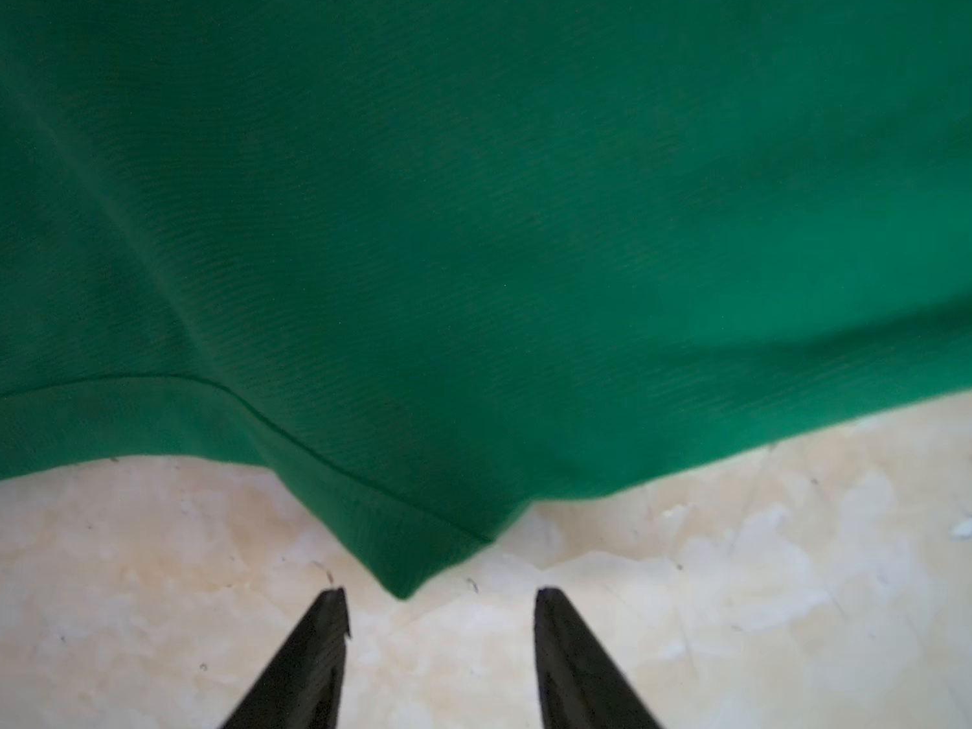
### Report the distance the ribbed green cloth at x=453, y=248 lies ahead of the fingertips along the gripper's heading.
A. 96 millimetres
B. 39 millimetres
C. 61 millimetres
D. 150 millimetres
B

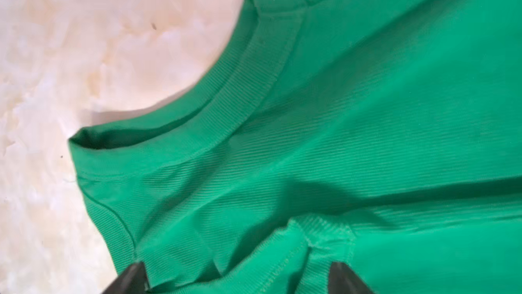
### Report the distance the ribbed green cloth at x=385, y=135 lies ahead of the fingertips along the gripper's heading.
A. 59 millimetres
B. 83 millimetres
A

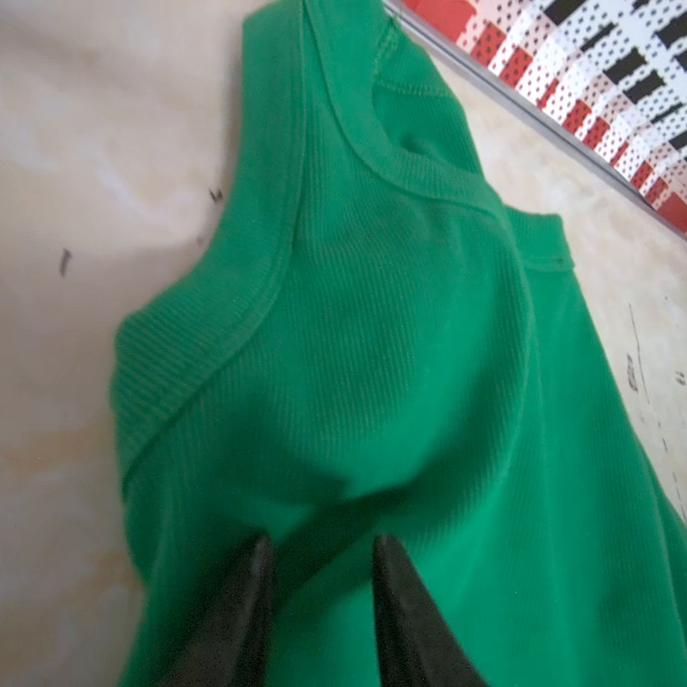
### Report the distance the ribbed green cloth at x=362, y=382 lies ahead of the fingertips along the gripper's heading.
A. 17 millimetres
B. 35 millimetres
B

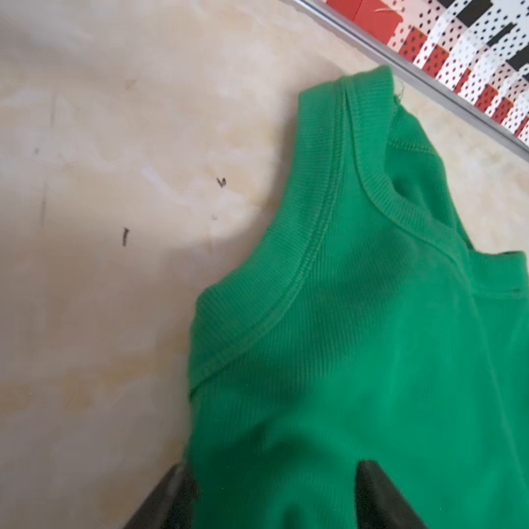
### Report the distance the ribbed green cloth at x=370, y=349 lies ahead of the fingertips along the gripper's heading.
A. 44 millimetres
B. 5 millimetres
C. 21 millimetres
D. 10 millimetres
A

